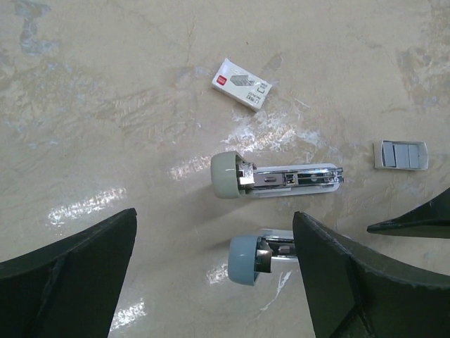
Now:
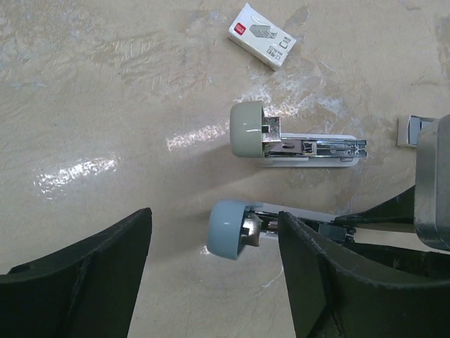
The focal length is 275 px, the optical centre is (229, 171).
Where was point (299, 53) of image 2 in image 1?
[276, 94]
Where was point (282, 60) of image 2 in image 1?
[261, 103]
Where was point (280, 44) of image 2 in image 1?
[258, 89]
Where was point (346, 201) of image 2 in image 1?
[333, 223]
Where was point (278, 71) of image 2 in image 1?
[259, 112]
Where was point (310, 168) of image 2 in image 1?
[295, 196]
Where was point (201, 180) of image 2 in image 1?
[197, 215]
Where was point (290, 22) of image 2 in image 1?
[266, 69]
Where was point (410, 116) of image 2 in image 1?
[383, 141]
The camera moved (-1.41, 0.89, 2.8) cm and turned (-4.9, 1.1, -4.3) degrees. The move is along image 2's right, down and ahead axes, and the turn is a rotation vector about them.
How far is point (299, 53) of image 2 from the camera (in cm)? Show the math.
Same point in image 1: (276, 94)
Lens distortion: small
Without the rotation = (276, 94) rotated by (4.9, -1.1, 4.3) degrees = (278, 72)
Parallax in x = 278 − 299 = -21 px
Pixels from centre = 278 − 229 = 49 px
Depth = (focal length × move right − pixels from centre × move ahead) / parallax = (275 × (-1.41) − 49 × 2.8) / (-21) = (-387.75 − 137.2) / (-21) = -524.95 / (-21) = 25.0 cm
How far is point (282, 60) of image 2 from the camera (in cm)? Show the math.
Same point in image 1: (261, 103)
Lens distortion: small
Without the rotation = (261, 103) rotated by (4.9, -1.1, 4.3) degrees = (262, 80)
Parallax in x = 262 − 282 = -20 px
Pixels from centre = 262 − 229 = 33 px
Depth = (focal length × move right − pixels from centre × move ahead) / parallax = (275 × (-1.41) − 33 × 2.8) / (-20) = (-387.75 − 92.4) / (-20) = -480.15 / (-20) = 24.0 cm
